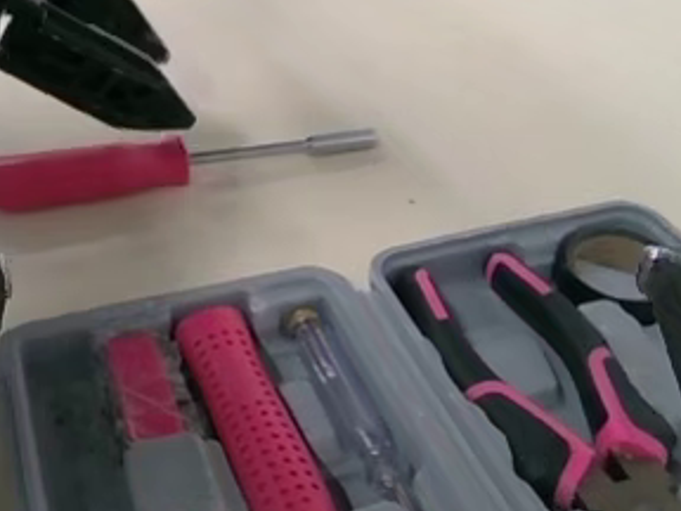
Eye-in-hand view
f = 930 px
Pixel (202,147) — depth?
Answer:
412 millimeters
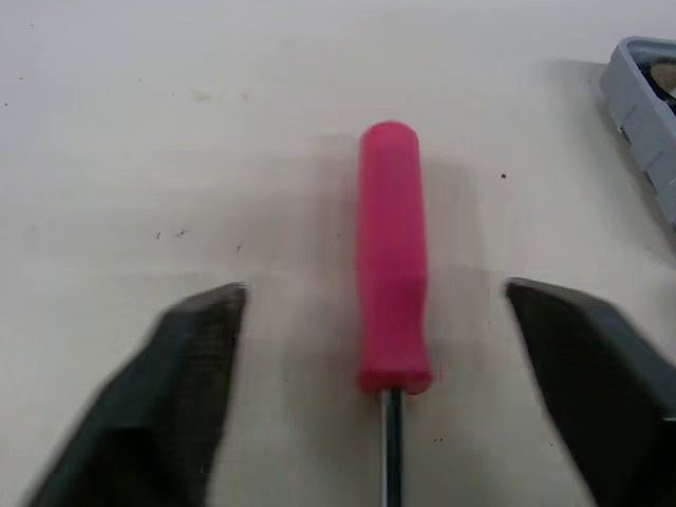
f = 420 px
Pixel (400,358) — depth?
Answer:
91 millimeters
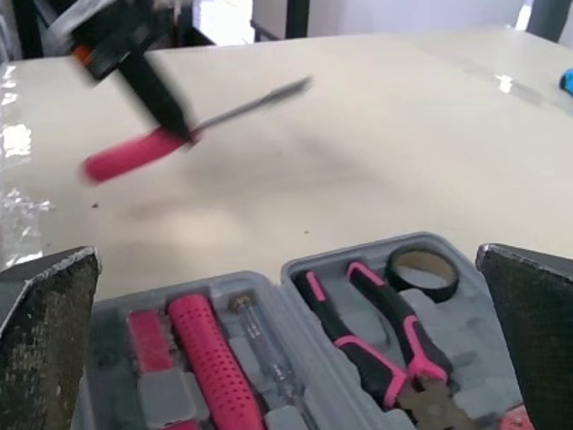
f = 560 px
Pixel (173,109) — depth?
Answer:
366 millimeters
